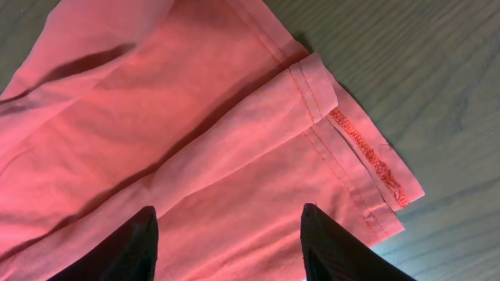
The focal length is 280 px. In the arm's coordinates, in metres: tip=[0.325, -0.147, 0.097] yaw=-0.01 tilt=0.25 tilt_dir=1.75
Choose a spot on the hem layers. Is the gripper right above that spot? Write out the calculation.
Hem layers: pixel (364, 146)
Going straight down, the gripper lands at: (235, 146)
Gap right in the image ≈ 0.092 m
Gap up in the image ≈ 0.002 m
Image right, in the arm's axes = (cos(yaw), sin(yaw)) = (cos(-0.01), sin(-0.01)) = (1.000, -0.010)
Image up, in the arm's axes = (-sin(yaw), cos(yaw)) = (0.010, 1.000)
Move = gap right × image right + gap up × image up = 0.092 × (1.000, -0.010) + 0.002 × (0.010, 1.000) = (0.092, 0.001) m
New position = tip + move = (0.325, -0.147) + (0.092, 0.001) = (0.417, -0.146) m
Length of the move = √(0.092² + 0.001²) = 0.092 m
Lined up (within 0.02 m)? 0.092 ≥ 0.02, so no
